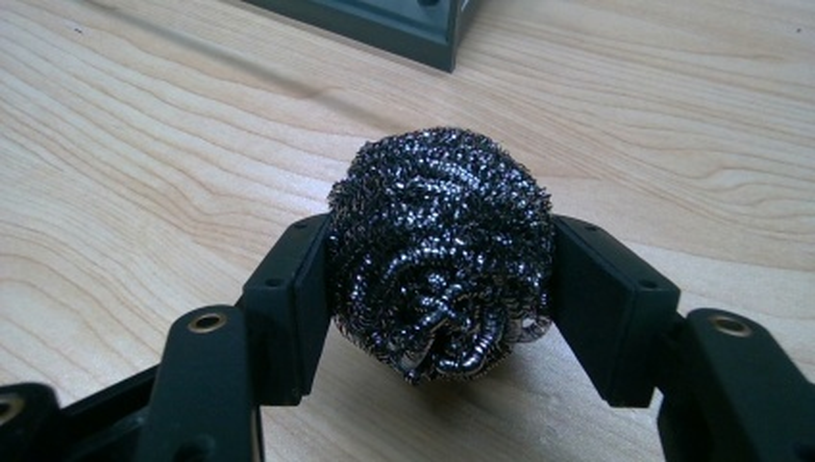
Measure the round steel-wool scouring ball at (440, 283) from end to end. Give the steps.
Real size ≈ 5.0 cm
Edge pixels: (440, 129), (440, 378)
Apparent size = 378 - 129 = 249 px
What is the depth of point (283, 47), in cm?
19.2
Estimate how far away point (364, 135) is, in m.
0.164
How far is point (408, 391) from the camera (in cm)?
11.8
